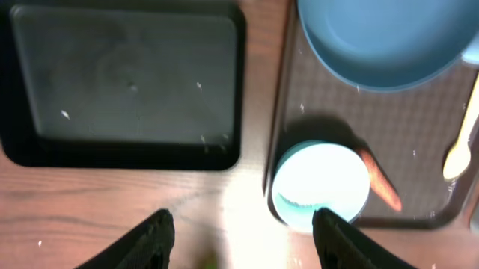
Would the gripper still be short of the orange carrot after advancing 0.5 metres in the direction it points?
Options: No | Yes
No

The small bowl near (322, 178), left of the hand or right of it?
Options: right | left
right

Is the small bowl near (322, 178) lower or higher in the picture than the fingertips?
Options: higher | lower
higher

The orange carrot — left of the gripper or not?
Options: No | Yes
No

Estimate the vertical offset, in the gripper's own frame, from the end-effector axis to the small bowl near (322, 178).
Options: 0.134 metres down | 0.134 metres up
0.134 metres down

